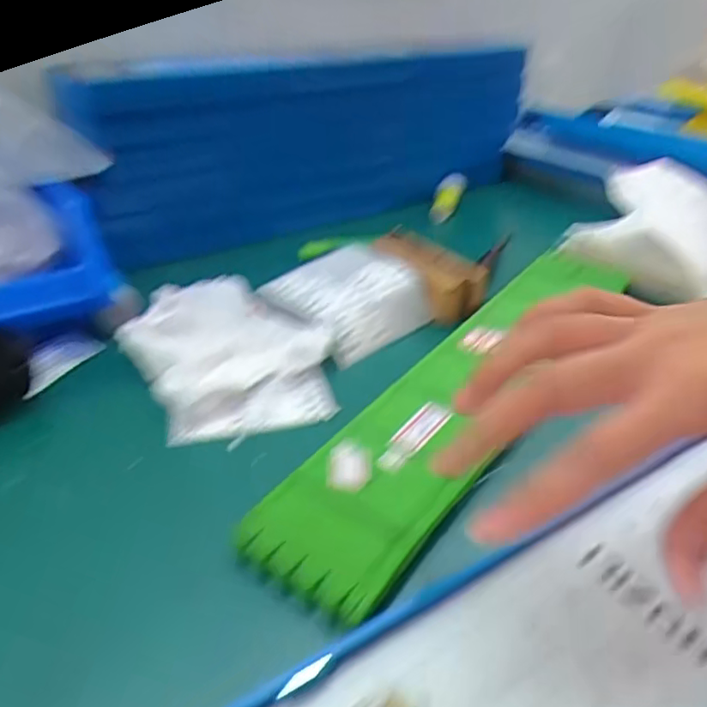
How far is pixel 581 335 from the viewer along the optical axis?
21.4 centimetres

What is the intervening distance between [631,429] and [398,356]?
0.20 m

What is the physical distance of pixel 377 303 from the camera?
396mm

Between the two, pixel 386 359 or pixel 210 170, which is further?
pixel 210 170

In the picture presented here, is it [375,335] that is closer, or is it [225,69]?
[375,335]

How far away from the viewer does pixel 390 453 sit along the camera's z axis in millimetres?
285

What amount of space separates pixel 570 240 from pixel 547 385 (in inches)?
12.99

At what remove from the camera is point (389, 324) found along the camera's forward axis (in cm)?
39.2

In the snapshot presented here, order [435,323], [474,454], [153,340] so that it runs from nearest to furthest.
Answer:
[474,454] < [153,340] < [435,323]

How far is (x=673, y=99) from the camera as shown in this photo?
2.645ft

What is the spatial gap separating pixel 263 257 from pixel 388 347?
202 millimetres

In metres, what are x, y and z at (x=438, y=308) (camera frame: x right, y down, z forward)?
(0.058, -0.031, 0.412)

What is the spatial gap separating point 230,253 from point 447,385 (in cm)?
26.3

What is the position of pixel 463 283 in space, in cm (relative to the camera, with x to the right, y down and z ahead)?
(7.3, -4.7, 40.0)

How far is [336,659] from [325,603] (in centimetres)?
2.3

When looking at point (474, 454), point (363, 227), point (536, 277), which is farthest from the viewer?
point (363, 227)

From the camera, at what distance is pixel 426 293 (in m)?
0.41

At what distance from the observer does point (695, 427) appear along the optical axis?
18.6 centimetres

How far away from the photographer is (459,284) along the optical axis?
1.311 feet

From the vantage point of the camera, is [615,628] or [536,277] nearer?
[615,628]

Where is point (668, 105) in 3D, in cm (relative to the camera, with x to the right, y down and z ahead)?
(41.7, -32.9, 79.5)

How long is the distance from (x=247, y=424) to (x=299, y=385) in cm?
4.0

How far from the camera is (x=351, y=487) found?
26.5cm
